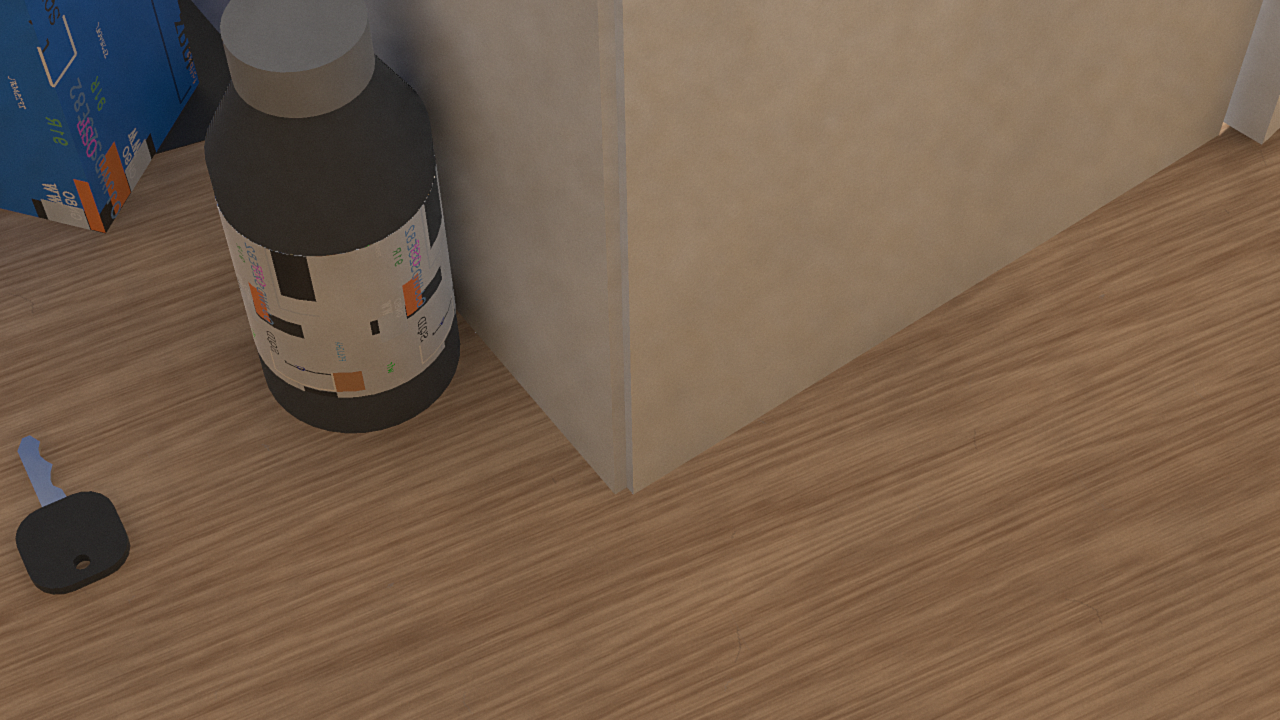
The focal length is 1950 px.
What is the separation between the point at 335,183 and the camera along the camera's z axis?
1.337 ft

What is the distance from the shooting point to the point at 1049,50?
44.0 centimetres

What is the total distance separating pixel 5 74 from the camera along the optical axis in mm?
469

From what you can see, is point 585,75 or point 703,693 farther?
point 703,693

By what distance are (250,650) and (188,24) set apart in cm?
20.6

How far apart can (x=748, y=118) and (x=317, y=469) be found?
14.8 cm

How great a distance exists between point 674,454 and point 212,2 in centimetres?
19.7

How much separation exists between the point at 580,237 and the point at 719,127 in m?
0.039

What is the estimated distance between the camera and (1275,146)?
1.728 feet

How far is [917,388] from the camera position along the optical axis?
0.479 metres

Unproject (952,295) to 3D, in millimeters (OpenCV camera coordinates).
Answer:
(79, -16, 495)

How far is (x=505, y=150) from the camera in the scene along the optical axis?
410mm

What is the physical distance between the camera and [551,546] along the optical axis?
1.486 ft

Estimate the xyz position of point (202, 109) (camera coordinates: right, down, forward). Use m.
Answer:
(-0.121, -0.069, 0.538)

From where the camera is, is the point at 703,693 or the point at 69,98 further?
the point at 69,98

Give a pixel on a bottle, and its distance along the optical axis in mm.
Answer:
(332, 216), 410 mm

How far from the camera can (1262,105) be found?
0.514m
